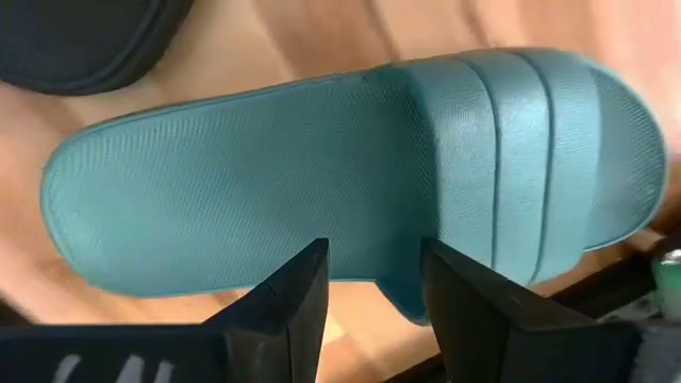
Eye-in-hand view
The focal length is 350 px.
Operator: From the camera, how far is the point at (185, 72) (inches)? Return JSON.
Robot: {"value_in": 5.7}
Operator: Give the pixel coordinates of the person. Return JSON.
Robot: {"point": null}
